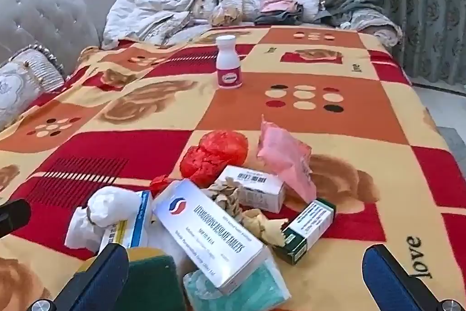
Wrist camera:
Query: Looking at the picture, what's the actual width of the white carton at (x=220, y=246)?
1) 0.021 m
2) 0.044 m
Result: 2
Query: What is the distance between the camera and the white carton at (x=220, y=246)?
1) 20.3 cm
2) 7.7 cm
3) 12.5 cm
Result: 1
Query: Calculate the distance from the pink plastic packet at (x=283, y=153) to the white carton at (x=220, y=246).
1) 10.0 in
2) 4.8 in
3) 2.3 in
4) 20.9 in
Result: 2
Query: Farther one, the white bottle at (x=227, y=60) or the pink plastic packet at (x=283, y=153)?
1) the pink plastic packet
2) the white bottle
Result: 2
